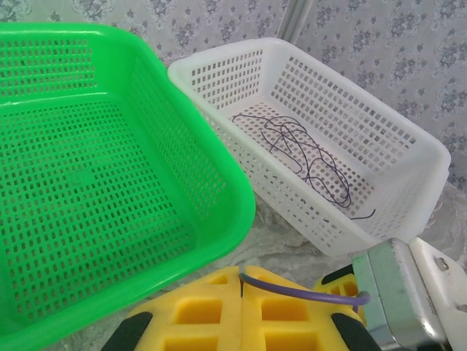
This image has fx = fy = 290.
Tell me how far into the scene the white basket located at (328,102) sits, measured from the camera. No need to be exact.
The depth is 49 centimetres.
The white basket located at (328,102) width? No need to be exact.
Maybe 35 centimetres.
